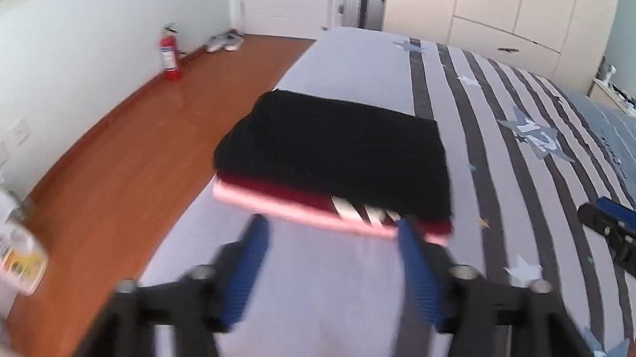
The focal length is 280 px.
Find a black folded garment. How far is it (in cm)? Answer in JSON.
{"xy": [337, 153], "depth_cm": 33.1}
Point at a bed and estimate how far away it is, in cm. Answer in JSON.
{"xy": [497, 104], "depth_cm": 58.3}
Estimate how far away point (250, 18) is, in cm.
202.5
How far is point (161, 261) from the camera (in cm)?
25.2
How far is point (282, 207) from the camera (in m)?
0.314
